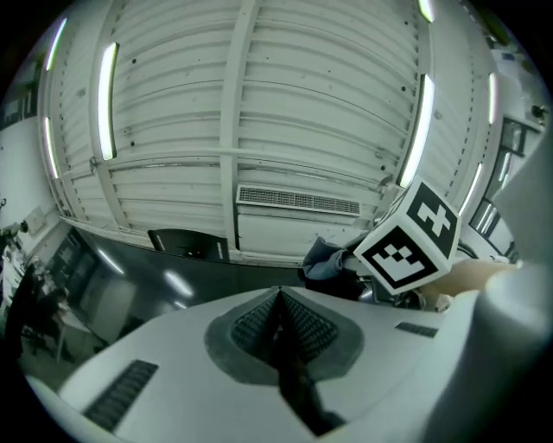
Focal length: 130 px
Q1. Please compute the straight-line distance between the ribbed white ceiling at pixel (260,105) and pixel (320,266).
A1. 1.32 m

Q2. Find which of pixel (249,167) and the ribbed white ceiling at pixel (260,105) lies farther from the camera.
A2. pixel (249,167)

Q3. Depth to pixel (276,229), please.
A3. 1.26 m

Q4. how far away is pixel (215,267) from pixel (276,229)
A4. 1.07 m

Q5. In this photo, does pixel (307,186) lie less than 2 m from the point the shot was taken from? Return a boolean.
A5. true

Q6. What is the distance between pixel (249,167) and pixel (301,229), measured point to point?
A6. 0.81 m

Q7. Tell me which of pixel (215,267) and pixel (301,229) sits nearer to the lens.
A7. pixel (215,267)

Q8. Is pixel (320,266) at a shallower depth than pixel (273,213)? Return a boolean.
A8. true

